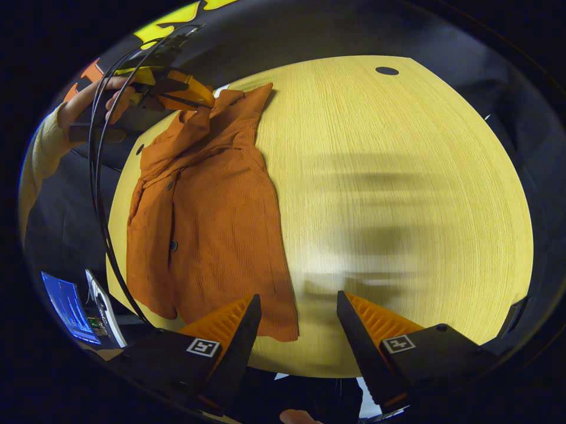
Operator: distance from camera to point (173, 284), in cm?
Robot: 27.4 centimetres
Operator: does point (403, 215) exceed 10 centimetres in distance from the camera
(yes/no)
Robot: yes
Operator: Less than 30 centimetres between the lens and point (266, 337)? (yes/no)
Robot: yes
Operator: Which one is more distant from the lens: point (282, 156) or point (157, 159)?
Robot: point (157, 159)
